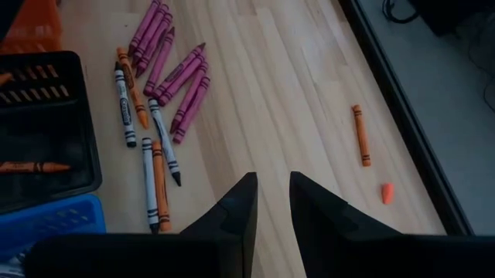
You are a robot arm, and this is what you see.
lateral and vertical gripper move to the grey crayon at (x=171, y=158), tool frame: left by 85 millimeters; down by 43 millimeters
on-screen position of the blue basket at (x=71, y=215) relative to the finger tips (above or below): below
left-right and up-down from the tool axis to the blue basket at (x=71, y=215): left by 135 millimeters; down by 55 millimeters
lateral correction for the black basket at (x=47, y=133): left
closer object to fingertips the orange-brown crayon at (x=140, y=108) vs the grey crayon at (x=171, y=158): the grey crayon
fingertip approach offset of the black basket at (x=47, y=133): 106 millimeters
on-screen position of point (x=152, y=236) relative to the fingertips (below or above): below
